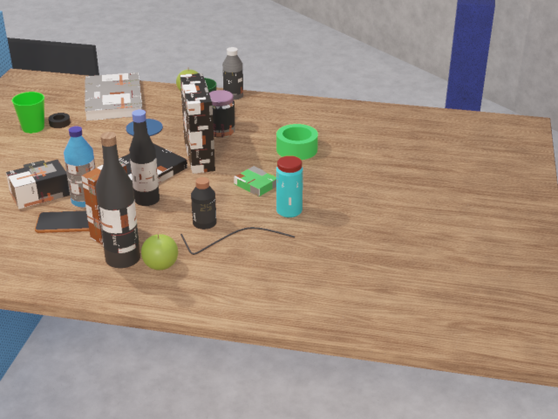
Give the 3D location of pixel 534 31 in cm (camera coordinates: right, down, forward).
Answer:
(123.4, -85.6, 423.6)

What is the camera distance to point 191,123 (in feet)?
6.963

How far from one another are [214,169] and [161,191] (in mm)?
154

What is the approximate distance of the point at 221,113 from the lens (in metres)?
2.310

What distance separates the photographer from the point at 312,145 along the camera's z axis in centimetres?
225.0

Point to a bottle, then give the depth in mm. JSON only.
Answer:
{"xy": [203, 204], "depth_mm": 1959}

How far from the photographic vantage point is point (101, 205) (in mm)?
1796

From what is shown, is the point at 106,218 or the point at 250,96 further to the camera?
the point at 250,96

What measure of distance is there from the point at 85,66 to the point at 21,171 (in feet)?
5.101

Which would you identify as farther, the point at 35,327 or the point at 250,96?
the point at 35,327

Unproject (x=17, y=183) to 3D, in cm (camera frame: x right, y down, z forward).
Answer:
(-60.9, -6.0, 204.2)

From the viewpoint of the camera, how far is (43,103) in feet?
7.711

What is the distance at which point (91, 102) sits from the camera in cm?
246.4

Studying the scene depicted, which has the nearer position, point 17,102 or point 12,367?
point 17,102

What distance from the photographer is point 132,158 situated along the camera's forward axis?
2012 mm

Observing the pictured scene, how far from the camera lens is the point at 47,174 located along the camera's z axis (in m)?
2.078

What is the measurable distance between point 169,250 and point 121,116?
2.419ft

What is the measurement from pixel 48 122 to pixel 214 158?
0.543 m
